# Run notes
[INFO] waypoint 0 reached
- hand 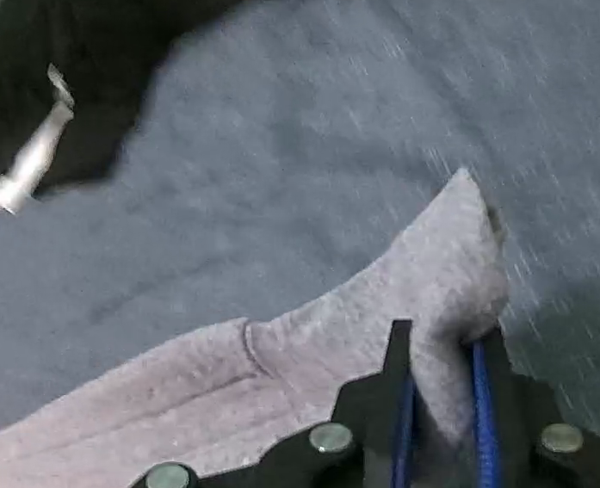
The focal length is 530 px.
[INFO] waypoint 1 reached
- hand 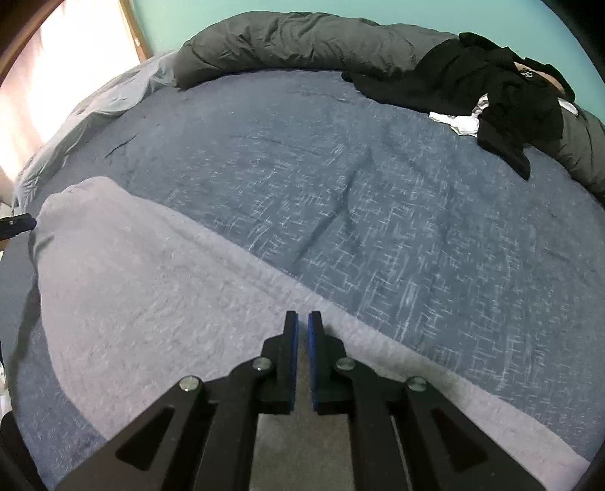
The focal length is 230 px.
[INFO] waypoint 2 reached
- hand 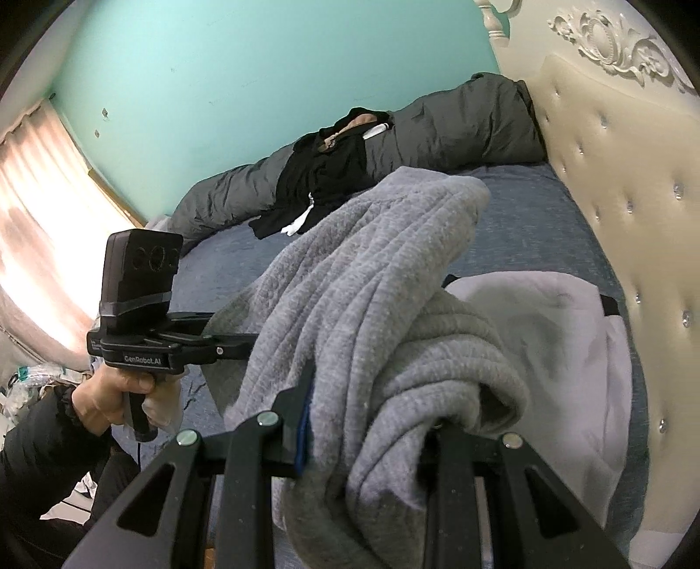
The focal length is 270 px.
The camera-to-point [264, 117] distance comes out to one hundred two centimetres.
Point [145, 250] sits sixteen centimetres from the camera.
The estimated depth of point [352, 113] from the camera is seventy-seven centimetres.
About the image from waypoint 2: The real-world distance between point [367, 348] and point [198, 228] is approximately one hundred thirty-six centimetres.
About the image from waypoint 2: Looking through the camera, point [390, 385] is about eight centimetres away.
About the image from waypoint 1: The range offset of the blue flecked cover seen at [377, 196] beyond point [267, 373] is fourteen centimetres.
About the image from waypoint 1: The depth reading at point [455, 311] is fifteen centimetres.
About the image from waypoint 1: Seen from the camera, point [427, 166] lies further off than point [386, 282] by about seven centimetres.
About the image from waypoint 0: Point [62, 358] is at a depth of thirty-three centimetres.
